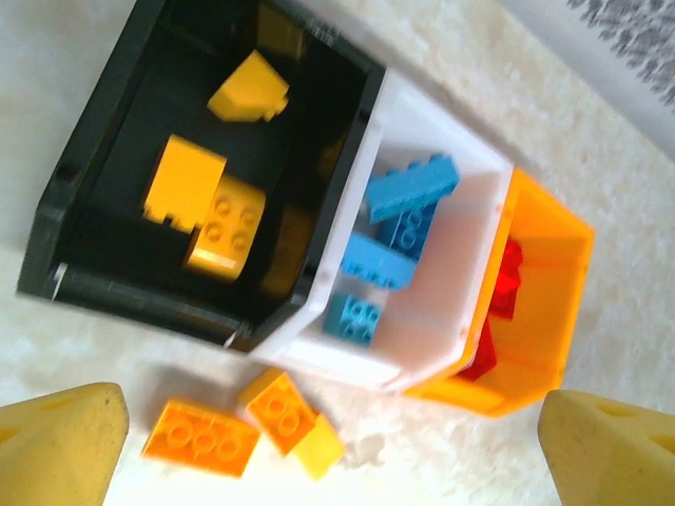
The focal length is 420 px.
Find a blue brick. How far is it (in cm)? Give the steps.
Position in the image: (402, 192)
Endpoints: (367, 203), (457, 171)
Size in the image = sqrt((457 - 367)^2 + (203 - 171)^2) = 96 px
Real size: about 6.4 cm
Distance from the camera = focal length * real size / size in the image = 420 * 6.4 / 96 = 28.0 cm
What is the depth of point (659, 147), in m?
0.572
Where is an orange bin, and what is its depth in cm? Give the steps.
Position in the image: (533, 342)
Endpoints: (472, 410), (569, 212)
Size in the image = sqrt((569 - 472)^2 + (410 - 212)^2) = 220 px
Real size: about 18.0 cm
Distance from the camera = focal length * real size / size in the image = 420 * 18.0 / 220 = 34.4 cm
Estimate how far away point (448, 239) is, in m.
0.305
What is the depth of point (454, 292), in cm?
28.5
